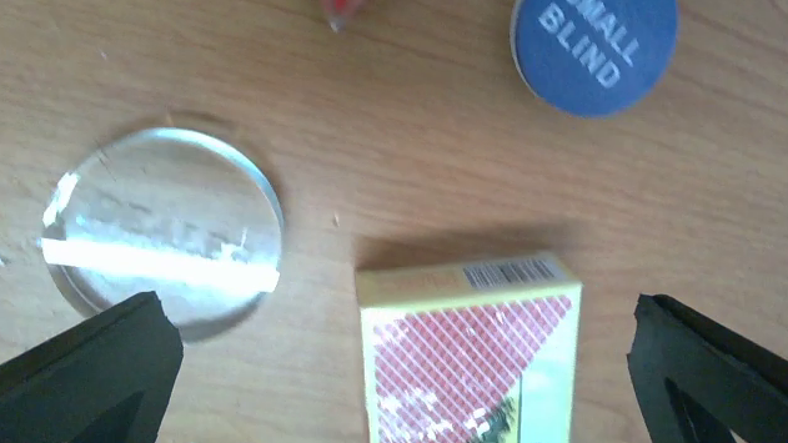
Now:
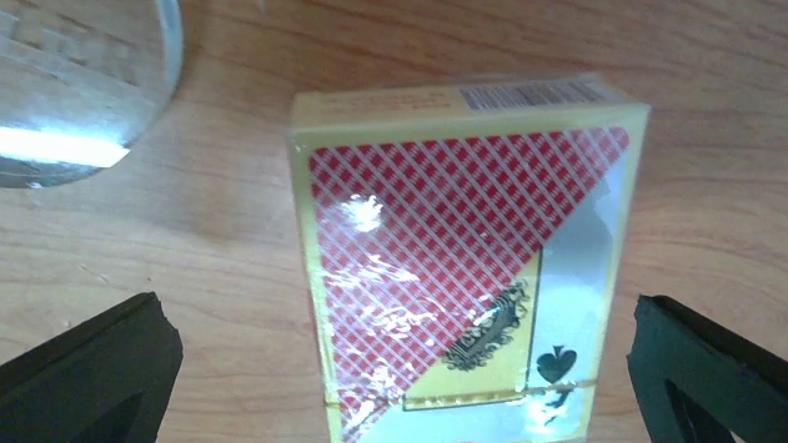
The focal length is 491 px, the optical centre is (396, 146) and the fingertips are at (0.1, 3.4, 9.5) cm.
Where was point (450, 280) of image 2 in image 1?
[462, 399]
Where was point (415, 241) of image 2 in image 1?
[438, 374]
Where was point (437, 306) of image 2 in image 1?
[453, 418]
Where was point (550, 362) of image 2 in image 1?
out of view
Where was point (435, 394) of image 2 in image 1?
out of view
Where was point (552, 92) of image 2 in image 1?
[522, 271]
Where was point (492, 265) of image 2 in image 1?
[489, 388]
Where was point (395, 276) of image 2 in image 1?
[425, 398]
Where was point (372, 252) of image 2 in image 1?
[410, 382]
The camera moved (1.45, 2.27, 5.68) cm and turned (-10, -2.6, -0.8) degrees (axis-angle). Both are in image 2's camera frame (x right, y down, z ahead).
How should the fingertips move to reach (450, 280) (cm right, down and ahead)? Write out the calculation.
Match in image 1: (462, 399)
Lens distortion: small
Corrected for the turn = (462, 399) rotated by (10, 2.6, 0.8) degrees = (477, 301)
Parallax in x = 477 − 450 = 27 px
Pixels from centre = 477 − 396 = 81 px
Depth = (focal length × move right − pixels from centre × move ahead) / parallax = (491 × 1.45 − 81 × 5.68) / 27 = (711.95 − 460.08) / 27 = 251.87 / 27 = 9.3 cm
Right of the camera = (x − centre x) × depth / focal length = (450 − 396) × 9.3 / 491 = 1.0 cm
Down from the camera = (y − centre y) × depth / focal length = (280 − 146) × 9.3 / 491 = 2.5 cm
Offset = (right, down, depth) − fingertips = (1.0, 2.5, 9.3) − (0.1, 3.4, 9.5) = (0.9, -0.9, -0.2) cm
If I closed now, would that point be between the fingertips? yes
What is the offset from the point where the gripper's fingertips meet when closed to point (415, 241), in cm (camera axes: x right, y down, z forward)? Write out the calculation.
Match in image 1: (438, 374)
Lens distortion: small
Corrected for the turn = (438, 374) rotated by (10, 2.6, 0.8) degrees = (455, 278)
Parallax in x = 455 − 415 = 40 px
Pixels from centre = 455 − 396 = 59 px
Depth = (focal length × move right − pixels from centre × move ahead) / parallax = (491 × 1.45 − 59 × 5.68) / 40 = (711.95 − 335.12) / 40 = 376.83 / 40 = 9.4 cm
Right of the camera = (x − centre x) × depth / focal length = (415 − 396) × 9.4 / 491 = 0.4 cm
Down from the camera = (y − centre y) × depth / focal length = (241 − 146) × 9.4 / 491 = 1.8 cm
Offset = (right, down, depth) − fingertips = (0.4, 1.8, 9.4) − (0.1, 3.4, 9.5) = (0.3, -1.6, -0.1) cm
If I closed now, would that point be between the fingertips? maybe
